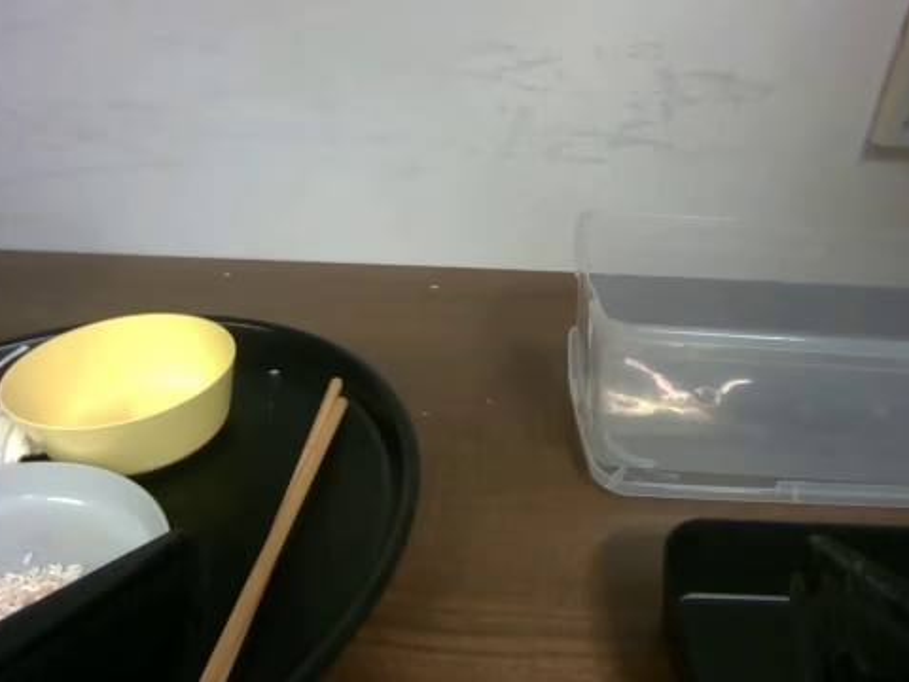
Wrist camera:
Pushing the shallow black tray at (218, 493) from its right side in the image, would it travel toward the middle or the edge of the photo?
Answer:
the edge
Would pushing the chopstick at (332, 410) toward the gripper mean moving it rightward in the camera's view?
Answer:
yes
